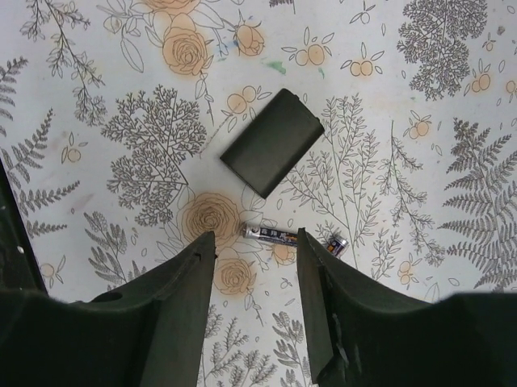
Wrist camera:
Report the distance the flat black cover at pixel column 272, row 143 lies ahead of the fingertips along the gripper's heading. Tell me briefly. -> Close to 7.3 centimeters.
